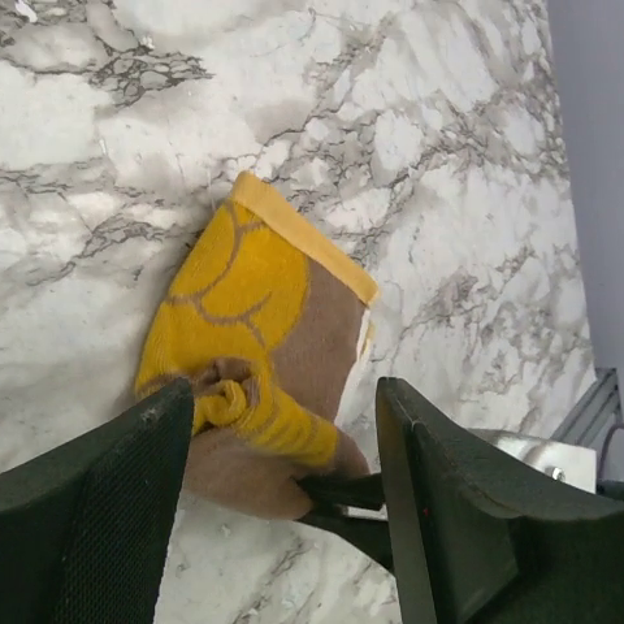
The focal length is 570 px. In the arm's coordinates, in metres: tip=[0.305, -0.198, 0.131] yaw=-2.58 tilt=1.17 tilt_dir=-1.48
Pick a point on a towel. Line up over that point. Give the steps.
Towel: at (261, 325)
Going straight down, the gripper lands at: (72, 381)
Gap right in the picture ≈ 0.089 m
Gap up in the picture ≈ 0.028 m
Picture right, in the arm's axes = (cos(yaw), sin(yaw)) = (cos(-2.58), sin(-2.58)) = (-0.846, -0.533)
Picture up, in the arm's axes = (-sin(yaw), cos(yaw)) = (0.533, -0.846)
Move = gap right × picture right + gap up × picture up = 0.089 × (-0.846, -0.533) + 0.028 × (0.533, -0.846) = (-0.060, -0.071) m
Target = tip + move = (0.305, -0.198) + (-0.060, -0.071) = (0.245, -0.269) m
Distance to move = √((-0.060)² + (-0.071)²) = 0.093 m
Lined up already (within 0.02 m)? 0.093 ≥ 0.02, so no
